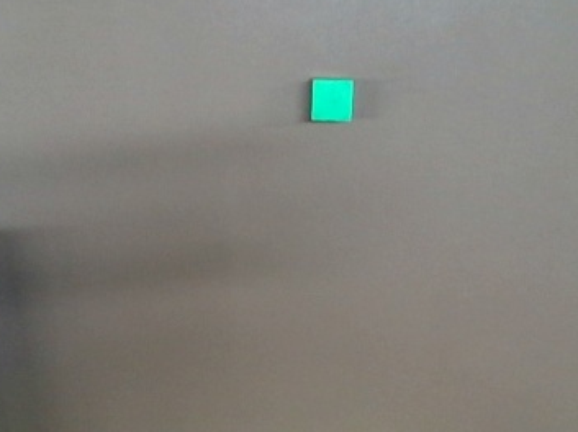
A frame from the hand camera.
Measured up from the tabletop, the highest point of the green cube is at 3 cm.
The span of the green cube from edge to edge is 4 cm.
